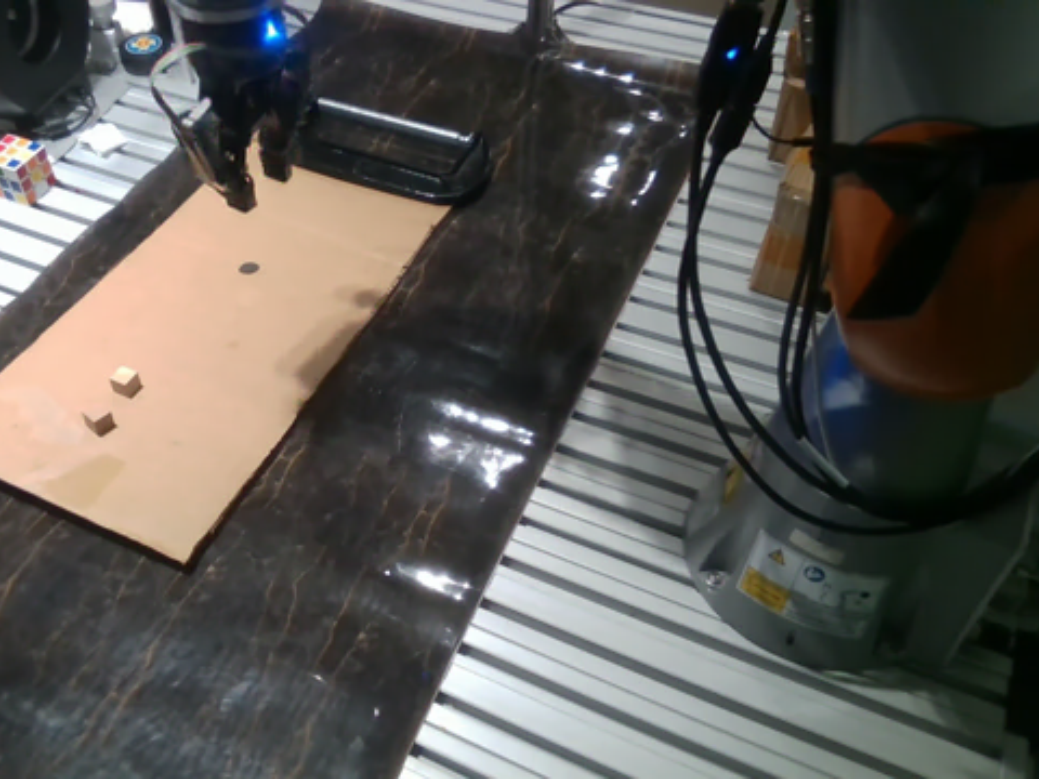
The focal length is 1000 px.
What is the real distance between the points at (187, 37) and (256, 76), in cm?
5.6
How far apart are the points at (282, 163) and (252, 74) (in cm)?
12.5
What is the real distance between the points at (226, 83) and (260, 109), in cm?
5.7
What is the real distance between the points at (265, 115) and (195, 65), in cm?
7.6
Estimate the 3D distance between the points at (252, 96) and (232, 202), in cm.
8.9
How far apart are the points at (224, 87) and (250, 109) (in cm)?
2.7
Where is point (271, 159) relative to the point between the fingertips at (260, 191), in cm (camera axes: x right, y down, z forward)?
0.9, -2.8, 0.3
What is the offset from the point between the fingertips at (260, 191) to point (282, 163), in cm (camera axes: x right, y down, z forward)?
1.9, -2.3, -0.2
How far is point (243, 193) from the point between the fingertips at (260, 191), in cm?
3.8
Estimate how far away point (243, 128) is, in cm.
76.9
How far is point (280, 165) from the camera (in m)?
0.850
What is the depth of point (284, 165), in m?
0.846
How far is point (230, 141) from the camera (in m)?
0.780
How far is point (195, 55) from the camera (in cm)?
72.5
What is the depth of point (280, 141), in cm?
83.1
